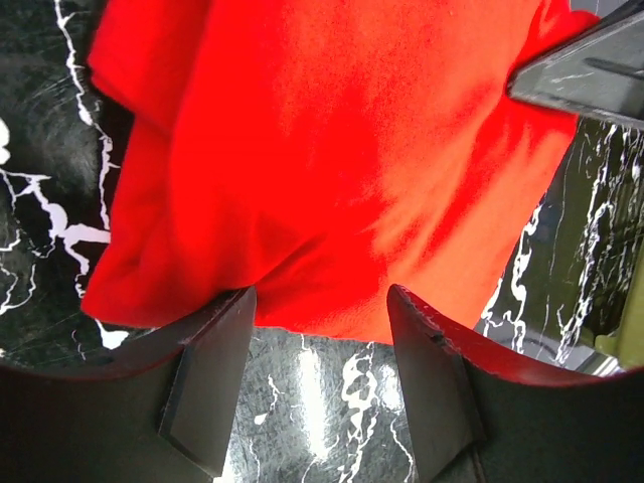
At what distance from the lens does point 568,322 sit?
1.335 ft

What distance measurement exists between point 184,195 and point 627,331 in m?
0.53

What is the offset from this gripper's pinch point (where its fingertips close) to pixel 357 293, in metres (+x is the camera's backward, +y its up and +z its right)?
(-0.012, 0.000, 0.016)

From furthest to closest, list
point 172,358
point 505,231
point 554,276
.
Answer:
point 554,276 → point 505,231 → point 172,358

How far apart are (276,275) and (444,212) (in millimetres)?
90

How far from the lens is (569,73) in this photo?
0.20 meters

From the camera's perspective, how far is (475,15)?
161 millimetres

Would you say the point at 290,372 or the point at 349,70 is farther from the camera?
the point at 290,372

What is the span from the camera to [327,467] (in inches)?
8.92

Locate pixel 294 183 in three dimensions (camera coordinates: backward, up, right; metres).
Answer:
(-0.132, 0.021, -0.010)

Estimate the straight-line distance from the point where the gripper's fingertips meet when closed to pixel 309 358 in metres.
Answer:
0.06

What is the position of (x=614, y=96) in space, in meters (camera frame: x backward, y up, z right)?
(-0.199, 0.076, 0.149)

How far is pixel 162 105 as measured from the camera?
4.47 inches

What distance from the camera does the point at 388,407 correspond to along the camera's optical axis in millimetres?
248

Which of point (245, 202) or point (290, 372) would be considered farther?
point (290, 372)

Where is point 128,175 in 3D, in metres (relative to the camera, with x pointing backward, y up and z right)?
(-0.119, 0.021, -0.059)

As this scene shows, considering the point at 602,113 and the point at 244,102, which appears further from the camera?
the point at 602,113

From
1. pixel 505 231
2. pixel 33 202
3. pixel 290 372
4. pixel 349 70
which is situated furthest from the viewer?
pixel 505 231

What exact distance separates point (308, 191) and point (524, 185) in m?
0.15

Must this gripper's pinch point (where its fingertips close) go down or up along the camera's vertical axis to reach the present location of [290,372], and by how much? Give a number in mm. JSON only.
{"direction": "down", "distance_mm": 42}

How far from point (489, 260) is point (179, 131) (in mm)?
184

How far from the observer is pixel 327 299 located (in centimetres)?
15.6

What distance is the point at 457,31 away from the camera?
0.16 m

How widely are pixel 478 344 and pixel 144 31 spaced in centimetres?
12.0

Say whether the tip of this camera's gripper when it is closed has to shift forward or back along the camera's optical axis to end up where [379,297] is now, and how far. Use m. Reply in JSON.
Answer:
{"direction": "forward", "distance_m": 0.019}

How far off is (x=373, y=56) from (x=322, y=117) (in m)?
0.03

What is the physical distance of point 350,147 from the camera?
0.14 m
